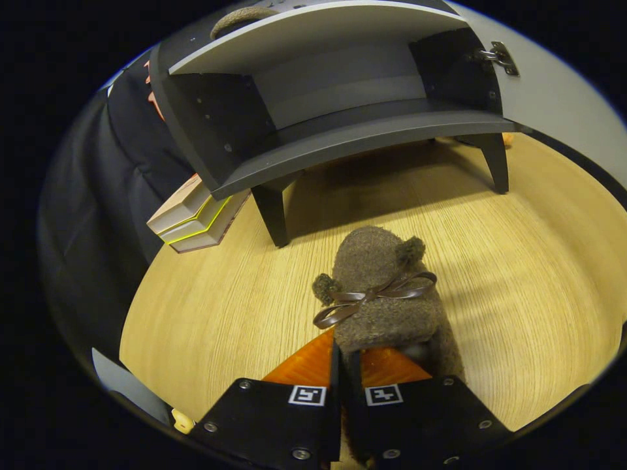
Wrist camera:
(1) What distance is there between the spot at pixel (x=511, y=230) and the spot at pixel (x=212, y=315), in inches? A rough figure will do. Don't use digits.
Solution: Fifteen inches.
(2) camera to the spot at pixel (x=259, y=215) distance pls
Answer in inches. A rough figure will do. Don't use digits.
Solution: Fifteen inches.
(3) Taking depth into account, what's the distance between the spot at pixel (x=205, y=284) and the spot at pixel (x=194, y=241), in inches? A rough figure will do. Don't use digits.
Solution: Five inches.
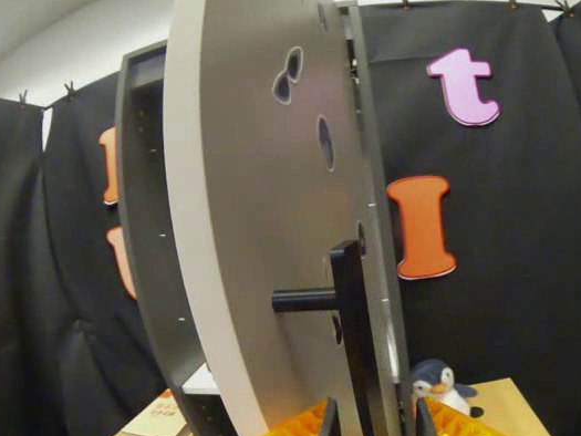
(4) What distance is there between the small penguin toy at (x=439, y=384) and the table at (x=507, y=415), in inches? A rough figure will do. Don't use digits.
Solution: Seven inches.
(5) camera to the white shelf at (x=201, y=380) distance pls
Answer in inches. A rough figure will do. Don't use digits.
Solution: Twenty-one inches.
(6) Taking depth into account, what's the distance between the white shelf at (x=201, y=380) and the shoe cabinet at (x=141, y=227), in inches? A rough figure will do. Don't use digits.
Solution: Eleven inches.
